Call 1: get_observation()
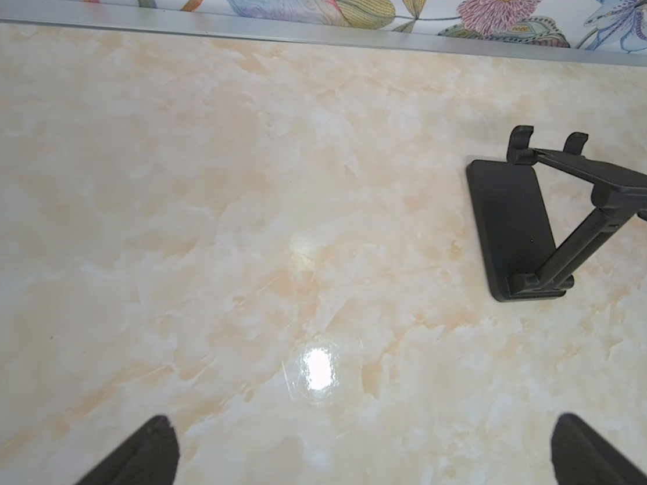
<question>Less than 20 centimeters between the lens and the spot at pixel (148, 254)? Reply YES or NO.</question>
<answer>NO</answer>
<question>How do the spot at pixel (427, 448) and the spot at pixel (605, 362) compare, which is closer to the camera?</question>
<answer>The spot at pixel (427, 448)</answer>
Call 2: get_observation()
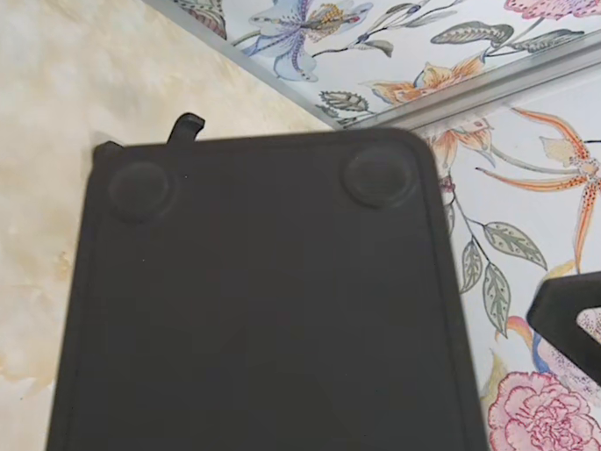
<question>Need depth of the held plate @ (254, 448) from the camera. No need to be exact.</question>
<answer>Approx. 8 centimeters</answer>
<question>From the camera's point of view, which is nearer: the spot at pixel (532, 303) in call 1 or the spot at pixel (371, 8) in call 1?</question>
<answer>The spot at pixel (532, 303) in call 1</answer>
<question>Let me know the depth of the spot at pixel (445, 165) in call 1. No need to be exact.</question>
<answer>Approx. 32 centimeters</answer>
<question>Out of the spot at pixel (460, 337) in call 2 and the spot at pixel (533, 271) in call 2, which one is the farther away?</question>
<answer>The spot at pixel (533, 271) in call 2</answer>
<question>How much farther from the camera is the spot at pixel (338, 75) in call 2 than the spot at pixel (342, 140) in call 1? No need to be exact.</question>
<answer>40 centimeters</answer>
